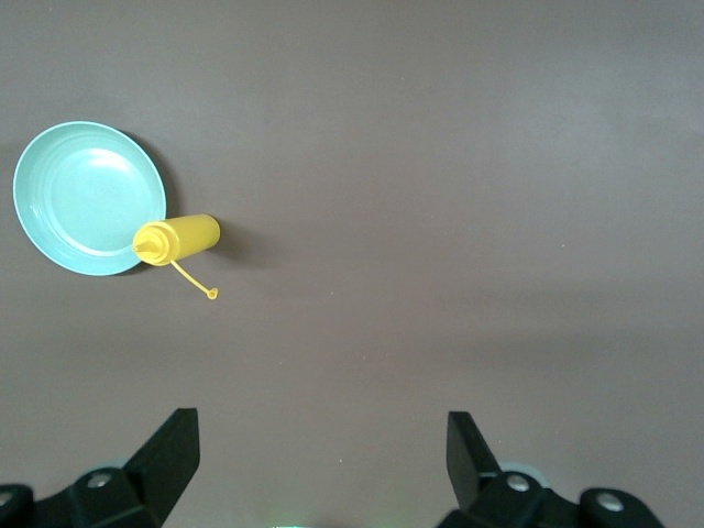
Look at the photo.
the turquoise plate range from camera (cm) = 56.8
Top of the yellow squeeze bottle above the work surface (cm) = 15.6
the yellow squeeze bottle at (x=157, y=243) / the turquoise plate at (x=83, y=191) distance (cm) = 22.8
